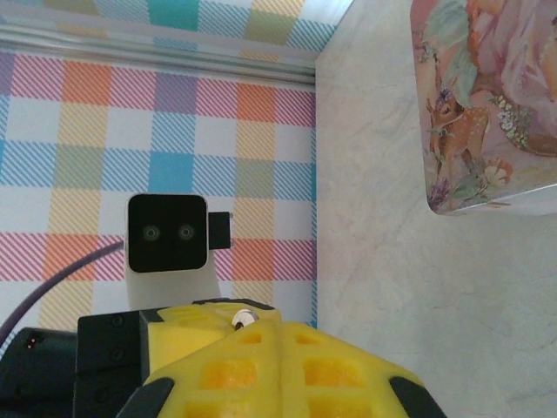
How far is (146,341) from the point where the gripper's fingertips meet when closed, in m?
0.057

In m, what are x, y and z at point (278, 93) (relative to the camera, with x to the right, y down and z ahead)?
(0.010, -0.269, 0.789)

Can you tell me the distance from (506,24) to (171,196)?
0.205m

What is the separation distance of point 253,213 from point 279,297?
0.610ft

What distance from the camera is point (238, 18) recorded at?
0.623m

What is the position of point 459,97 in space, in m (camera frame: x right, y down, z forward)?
(0.118, -0.071, 0.215)

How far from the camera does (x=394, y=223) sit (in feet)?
1.405

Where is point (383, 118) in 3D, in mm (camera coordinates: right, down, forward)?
(148, -124, 464)

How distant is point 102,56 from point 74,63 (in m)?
0.056

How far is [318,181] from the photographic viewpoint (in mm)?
691

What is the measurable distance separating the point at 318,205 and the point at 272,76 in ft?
1.049

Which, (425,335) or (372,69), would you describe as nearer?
(425,335)

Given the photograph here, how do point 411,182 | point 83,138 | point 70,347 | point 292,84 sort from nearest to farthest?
1. point 70,347
2. point 411,182
3. point 83,138
4. point 292,84

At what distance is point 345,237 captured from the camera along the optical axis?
56.4 cm

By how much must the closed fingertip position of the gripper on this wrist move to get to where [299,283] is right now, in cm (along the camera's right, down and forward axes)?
(5.3, 12.3, 64.6)

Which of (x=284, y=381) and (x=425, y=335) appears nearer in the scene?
(x=284, y=381)

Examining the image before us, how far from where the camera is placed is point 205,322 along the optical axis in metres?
0.116

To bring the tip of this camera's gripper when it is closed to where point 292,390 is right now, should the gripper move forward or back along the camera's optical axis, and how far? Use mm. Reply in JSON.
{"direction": "back", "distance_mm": 34}

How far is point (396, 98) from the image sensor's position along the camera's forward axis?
43.6 centimetres

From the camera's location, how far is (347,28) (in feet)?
1.931

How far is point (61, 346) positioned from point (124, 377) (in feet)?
0.280

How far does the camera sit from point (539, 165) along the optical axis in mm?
165

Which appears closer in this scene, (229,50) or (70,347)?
(70,347)

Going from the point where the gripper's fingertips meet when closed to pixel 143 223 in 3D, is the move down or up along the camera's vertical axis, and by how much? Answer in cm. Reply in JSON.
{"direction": "up", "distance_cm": 2.8}

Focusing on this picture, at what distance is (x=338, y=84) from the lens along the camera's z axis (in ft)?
2.021

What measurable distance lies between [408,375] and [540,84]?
0.572 ft

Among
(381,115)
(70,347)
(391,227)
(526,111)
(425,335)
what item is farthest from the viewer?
(381,115)
